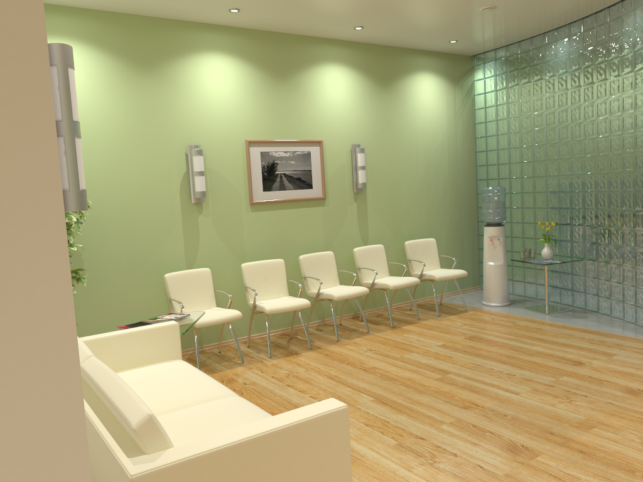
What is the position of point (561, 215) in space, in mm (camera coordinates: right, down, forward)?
(2946, -313, 6848)

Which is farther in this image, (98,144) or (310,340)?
(310,340)

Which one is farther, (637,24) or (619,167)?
(619,167)

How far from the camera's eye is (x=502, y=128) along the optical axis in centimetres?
757

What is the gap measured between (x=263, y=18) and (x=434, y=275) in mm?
3452

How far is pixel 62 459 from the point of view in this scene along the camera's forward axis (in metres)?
1.26

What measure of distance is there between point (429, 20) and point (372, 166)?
1.80m

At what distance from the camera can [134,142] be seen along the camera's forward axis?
17.4 ft

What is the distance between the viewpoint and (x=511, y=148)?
7.46 meters

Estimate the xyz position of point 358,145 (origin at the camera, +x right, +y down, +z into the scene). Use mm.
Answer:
(447, -1164, 6769)

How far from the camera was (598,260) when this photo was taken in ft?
20.8

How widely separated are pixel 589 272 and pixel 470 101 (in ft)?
9.57

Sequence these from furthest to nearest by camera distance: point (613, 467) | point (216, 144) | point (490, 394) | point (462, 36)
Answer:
point (462, 36)
point (216, 144)
point (490, 394)
point (613, 467)

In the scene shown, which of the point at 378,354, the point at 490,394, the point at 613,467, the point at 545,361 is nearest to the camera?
the point at 613,467

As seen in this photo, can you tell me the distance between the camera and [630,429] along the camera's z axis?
11.5ft

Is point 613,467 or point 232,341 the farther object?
point 232,341

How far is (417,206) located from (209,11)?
3.61 meters

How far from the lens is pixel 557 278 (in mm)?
6986

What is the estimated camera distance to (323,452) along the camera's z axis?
219cm

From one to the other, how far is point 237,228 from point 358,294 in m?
1.48

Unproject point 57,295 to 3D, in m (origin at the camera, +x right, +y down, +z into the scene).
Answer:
(-0.59, 0.12, 1.23)

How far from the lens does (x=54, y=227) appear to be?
1.22 m

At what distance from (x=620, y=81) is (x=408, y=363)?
371 centimetres
